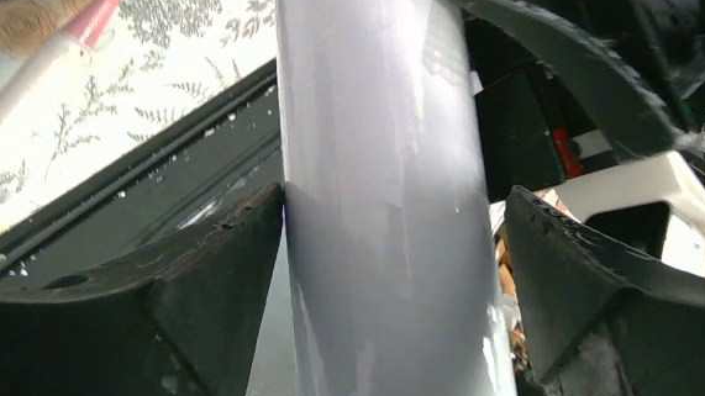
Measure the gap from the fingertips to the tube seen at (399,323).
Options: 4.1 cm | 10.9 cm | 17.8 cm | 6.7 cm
4.1 cm
